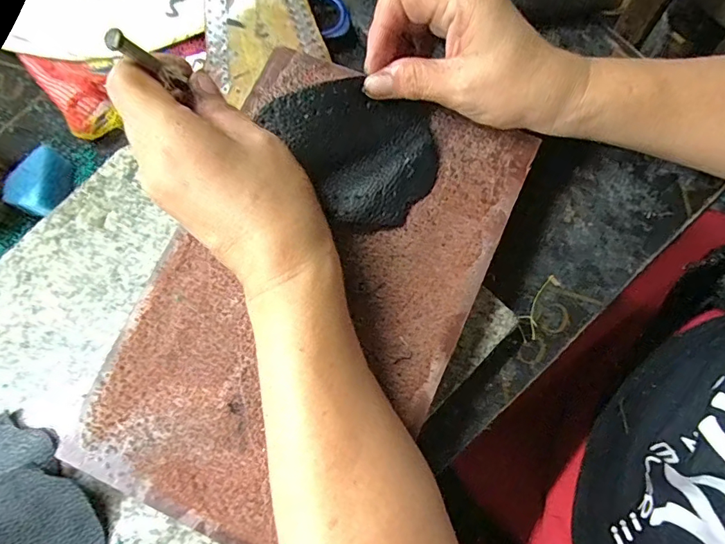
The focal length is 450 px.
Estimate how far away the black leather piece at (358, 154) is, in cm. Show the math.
Edges: (301, 88), (401, 226)
Real span ~ 9.6 cm
Apparent span = sqrt((401 - 301)**2 + (226 - 88)**2) = 170 px
Depth = focal length * real span / apparent span = 450 * 9.6 / 170 = 25.4 cm
